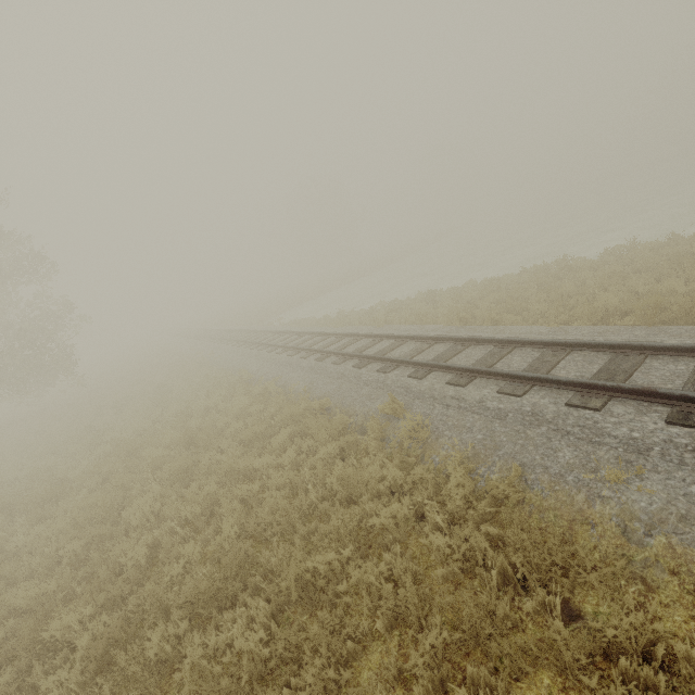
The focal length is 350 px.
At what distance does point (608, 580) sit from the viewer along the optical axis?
3.68 m

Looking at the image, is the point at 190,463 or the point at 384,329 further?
the point at 384,329

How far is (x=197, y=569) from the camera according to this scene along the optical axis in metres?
5.33

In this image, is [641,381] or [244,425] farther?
[244,425]

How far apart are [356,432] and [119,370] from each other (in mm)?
29503

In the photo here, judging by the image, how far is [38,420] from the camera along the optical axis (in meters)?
20.2

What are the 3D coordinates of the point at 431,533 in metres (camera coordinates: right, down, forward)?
(1.09, 2.42, 4.52)

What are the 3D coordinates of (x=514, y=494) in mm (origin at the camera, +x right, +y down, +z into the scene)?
(2217, 1957, 4621)

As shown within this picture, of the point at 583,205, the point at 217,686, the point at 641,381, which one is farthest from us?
the point at 583,205

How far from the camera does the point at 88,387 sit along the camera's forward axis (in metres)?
25.9

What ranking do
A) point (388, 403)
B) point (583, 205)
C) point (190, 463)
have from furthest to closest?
1. point (583, 205)
2. point (190, 463)
3. point (388, 403)

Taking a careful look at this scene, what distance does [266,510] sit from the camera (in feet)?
20.3

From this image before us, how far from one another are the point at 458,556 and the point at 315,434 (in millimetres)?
4076

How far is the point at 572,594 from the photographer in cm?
371

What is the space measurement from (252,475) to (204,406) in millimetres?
6069

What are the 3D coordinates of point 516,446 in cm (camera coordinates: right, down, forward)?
(259, 152, 532)

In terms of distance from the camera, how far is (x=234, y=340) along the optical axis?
22.6m

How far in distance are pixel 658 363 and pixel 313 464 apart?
6506 mm

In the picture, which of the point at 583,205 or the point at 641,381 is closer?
the point at 641,381

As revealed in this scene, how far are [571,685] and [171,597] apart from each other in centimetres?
490

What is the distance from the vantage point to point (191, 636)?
4383 millimetres
